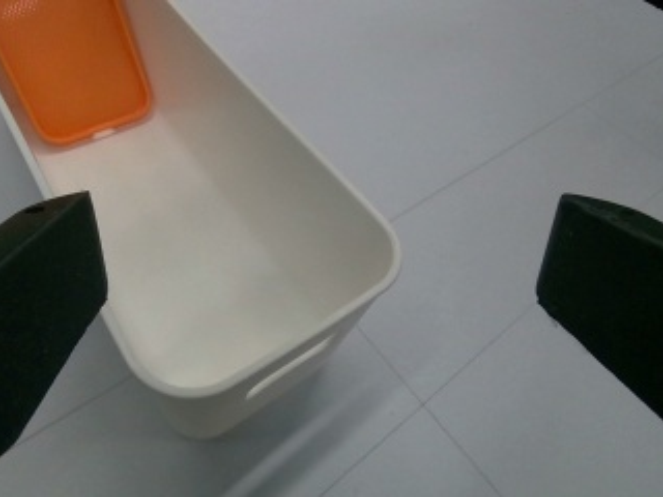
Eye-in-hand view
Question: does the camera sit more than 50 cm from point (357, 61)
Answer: Nope

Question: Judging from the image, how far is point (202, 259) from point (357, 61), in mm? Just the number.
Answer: 233

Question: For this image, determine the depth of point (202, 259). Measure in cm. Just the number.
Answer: 24.5

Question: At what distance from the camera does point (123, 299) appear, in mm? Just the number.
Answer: 223

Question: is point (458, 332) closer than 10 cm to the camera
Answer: Nope

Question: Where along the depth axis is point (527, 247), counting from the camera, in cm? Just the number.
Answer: 30.1

